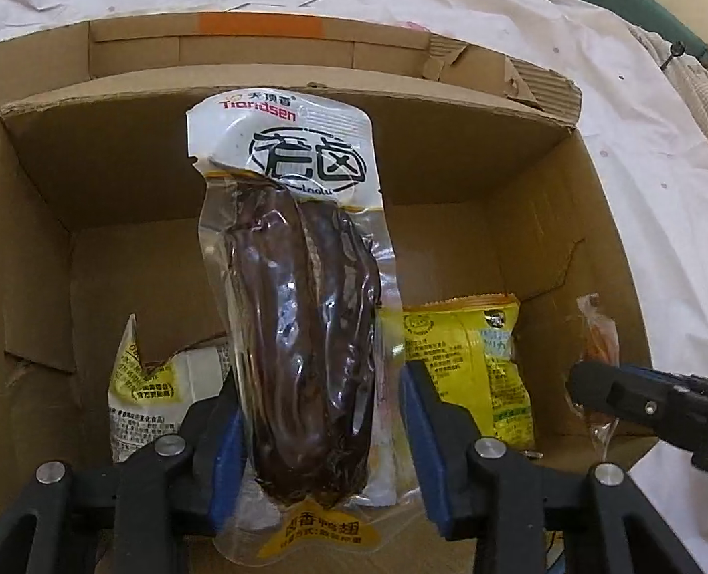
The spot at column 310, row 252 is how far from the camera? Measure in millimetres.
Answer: 109 mm
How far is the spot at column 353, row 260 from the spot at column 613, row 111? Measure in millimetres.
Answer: 630 mm
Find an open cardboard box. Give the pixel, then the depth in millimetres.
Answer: column 24, row 238, 122 mm
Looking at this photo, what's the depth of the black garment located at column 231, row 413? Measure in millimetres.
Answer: black garment not visible
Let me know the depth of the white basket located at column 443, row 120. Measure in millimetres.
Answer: not in view
